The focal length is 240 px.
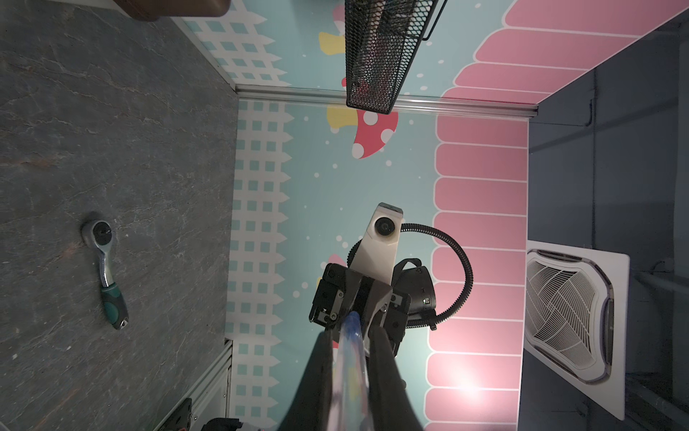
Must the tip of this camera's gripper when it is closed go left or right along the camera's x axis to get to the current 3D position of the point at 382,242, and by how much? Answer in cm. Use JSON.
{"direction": "right", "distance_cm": 3.8}

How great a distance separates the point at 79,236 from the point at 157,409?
355 mm

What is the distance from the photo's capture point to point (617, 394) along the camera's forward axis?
57.63 inches

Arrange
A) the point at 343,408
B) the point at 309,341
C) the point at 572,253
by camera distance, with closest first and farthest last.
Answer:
the point at 343,408 → the point at 309,341 → the point at 572,253

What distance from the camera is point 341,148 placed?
77.5 centimetres

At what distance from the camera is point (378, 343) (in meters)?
0.080

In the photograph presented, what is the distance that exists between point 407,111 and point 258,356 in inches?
34.35

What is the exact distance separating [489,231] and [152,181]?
88.1 centimetres

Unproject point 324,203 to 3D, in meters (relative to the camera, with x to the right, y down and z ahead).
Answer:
(-0.072, -0.016, 0.768)

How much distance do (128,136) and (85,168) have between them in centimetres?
7.9

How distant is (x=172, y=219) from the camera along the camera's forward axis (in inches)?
18.19

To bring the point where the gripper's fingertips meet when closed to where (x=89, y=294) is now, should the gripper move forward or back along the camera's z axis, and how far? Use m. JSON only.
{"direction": "forward", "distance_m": 0.220}

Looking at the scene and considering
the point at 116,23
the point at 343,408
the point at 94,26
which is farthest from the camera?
the point at 116,23

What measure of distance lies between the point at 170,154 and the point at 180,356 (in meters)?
0.391

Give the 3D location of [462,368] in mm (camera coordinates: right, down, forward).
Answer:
(364, 472, 760)

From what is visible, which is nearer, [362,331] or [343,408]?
[343,408]

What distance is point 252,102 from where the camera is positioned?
0.770 meters

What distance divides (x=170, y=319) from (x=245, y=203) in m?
0.365

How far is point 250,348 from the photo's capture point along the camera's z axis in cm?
75.6

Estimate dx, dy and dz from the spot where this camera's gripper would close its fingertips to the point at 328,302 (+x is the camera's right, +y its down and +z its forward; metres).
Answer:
(-0.022, 0.051, 0.185)

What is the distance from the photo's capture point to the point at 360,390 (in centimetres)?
6.5

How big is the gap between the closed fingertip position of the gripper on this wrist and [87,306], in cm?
40.9

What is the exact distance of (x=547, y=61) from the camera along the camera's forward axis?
0.576 m

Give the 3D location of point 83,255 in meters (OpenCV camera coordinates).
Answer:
(-0.336, 0.055, 0.305)

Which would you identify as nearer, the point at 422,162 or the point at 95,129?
the point at 95,129

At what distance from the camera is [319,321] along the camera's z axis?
0.918ft

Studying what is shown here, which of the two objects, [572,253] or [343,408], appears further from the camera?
[572,253]
